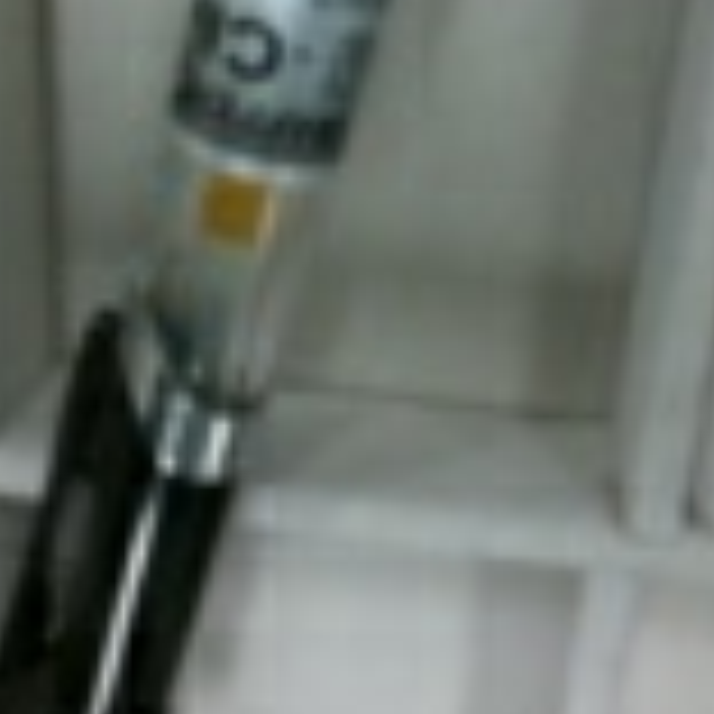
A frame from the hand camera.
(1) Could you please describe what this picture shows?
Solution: It is a blurry close-up of a clear, cylindrical object with a printed label, next to black parts at the lower left, in front of a pale structure divided into compartments.
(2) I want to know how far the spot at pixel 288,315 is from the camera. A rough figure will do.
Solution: ~97 mm
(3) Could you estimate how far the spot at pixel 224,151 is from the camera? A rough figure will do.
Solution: ~88 mm
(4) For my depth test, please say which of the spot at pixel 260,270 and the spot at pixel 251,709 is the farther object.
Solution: the spot at pixel 251,709
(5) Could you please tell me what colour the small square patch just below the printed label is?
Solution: The small square patch is a yellowish orange.
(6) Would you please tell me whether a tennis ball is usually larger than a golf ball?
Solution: Yes, a tennis ball is usually larger than a golf ball.
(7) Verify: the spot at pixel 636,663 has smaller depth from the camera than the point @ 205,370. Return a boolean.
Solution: false
